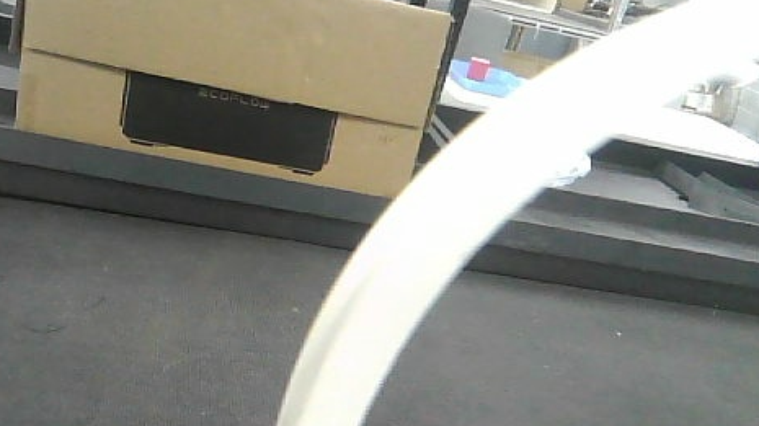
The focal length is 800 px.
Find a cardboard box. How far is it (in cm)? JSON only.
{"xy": [162, 53], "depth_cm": 87.4}
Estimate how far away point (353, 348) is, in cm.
9.2
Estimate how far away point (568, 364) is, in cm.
85.2
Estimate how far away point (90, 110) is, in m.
0.893
